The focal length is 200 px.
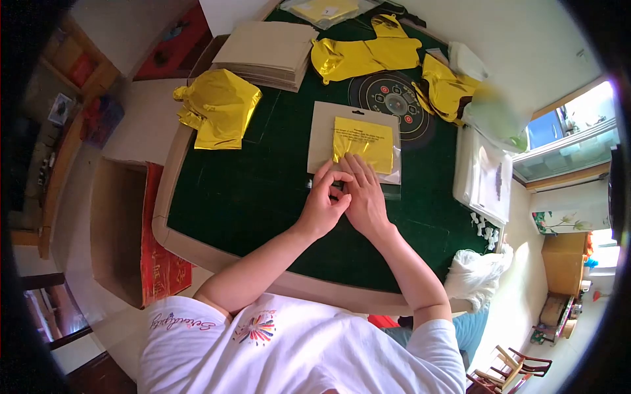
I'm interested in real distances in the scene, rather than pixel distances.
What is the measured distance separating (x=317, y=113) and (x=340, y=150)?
9.6 cm

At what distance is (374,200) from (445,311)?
27.2 cm

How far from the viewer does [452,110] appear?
0.429m

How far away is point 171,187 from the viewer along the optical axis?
343mm

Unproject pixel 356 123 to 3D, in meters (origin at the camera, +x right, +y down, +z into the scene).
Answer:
(0.082, -0.149, 0.400)

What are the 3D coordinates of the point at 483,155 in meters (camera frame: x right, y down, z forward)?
(0.442, -0.104, 0.394)

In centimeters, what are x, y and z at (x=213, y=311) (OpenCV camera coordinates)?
(-14.7, 16.5, 22.1)

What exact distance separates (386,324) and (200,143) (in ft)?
3.458

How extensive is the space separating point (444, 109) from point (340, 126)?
30.7 cm

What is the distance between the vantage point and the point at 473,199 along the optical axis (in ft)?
1.236

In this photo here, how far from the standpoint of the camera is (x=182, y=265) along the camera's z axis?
0.526 m

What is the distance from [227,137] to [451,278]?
0.566 meters

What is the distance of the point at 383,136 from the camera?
1.311 feet

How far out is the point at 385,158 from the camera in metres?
0.395

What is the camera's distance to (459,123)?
445mm

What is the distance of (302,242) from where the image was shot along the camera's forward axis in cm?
29.4

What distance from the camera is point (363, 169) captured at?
1.214 feet
